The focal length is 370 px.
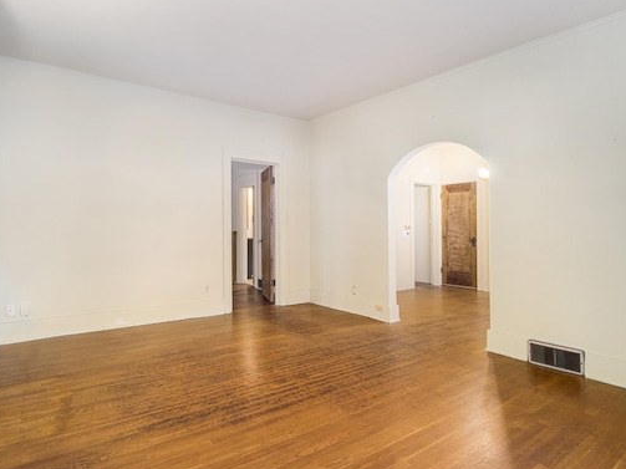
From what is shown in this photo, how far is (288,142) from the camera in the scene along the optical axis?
5.86 m

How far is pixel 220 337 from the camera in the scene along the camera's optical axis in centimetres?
409

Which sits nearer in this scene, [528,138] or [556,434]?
[556,434]

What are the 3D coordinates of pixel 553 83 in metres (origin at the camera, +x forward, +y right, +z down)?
(3.41, 2.13, -1.34)

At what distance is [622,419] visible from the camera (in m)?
2.53

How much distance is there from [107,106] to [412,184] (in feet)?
19.0

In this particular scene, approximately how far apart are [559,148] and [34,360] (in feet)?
16.8

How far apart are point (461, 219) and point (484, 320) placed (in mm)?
3327

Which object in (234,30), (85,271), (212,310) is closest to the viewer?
(234,30)

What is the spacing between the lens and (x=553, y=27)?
10.7 feet

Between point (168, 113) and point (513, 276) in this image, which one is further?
point (168, 113)

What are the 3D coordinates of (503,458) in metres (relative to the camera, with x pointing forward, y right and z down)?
(2.05, 1.02, 1.20)

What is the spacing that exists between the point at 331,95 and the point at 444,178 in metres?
4.34

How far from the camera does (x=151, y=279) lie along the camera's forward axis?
4.56 meters

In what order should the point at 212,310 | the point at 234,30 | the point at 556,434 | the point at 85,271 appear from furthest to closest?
the point at 212,310, the point at 85,271, the point at 234,30, the point at 556,434

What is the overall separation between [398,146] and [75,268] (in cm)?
412

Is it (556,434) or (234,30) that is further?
(234,30)

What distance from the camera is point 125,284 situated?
436cm

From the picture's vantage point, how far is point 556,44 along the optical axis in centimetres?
338

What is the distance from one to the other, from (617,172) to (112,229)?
4984 millimetres

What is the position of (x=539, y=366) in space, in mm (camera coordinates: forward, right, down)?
(3457, 2026, 1185)

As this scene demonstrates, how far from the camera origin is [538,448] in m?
2.16

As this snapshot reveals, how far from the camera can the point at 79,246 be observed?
13.3 ft
